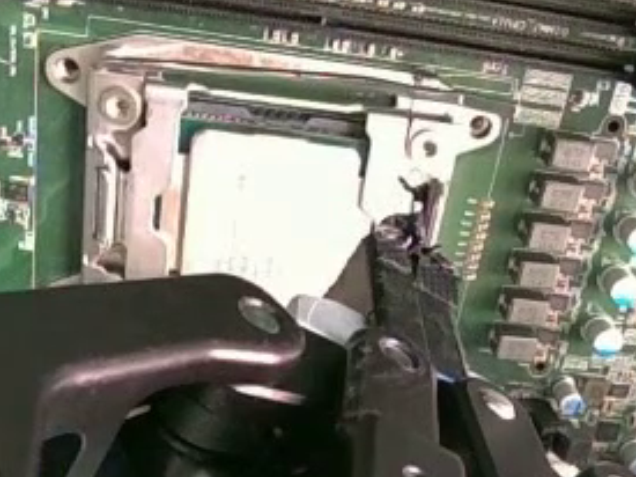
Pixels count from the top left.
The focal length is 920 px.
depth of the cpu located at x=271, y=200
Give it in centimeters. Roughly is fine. 21 centimetres
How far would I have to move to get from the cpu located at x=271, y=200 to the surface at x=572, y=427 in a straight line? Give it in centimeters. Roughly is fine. 10 centimetres
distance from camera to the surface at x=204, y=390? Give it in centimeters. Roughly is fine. 11 centimetres
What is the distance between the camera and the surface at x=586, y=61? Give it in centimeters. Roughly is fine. 21 centimetres
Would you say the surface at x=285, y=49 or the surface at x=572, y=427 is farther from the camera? The surface at x=572, y=427
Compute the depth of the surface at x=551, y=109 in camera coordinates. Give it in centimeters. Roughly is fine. 22 centimetres
